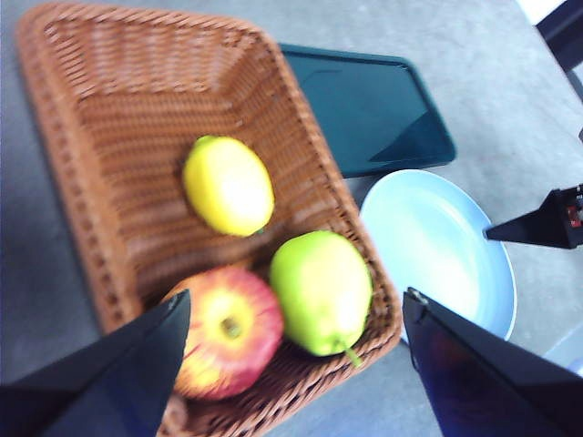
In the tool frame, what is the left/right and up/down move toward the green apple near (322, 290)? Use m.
The sideways and vertical offset from the gripper's axis to the green apple near (322, 290) is 0.015 metres to the right and 0.063 metres down.
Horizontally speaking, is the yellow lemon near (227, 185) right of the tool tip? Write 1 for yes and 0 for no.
0
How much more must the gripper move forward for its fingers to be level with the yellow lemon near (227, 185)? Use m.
Along where the gripper points, the separation between its tips and the yellow lemon near (227, 185) is 0.157 metres.
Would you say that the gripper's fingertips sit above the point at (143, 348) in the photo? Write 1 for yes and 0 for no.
1.
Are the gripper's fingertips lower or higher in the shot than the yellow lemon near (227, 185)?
The gripper's fingertips are lower in the shot.
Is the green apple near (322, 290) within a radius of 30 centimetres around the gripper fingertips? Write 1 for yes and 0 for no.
1
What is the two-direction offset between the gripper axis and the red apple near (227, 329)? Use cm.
In gripper coordinates, pointing the fingers straight at the red apple near (227, 329) calls for a shift of 3.9 centimetres to the left and 6.5 centimetres down.
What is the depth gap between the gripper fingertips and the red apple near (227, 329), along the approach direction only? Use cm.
Only counting the approach direction, the red apple near (227, 329) is forward of the fingertip plane by 7.7 centimetres.
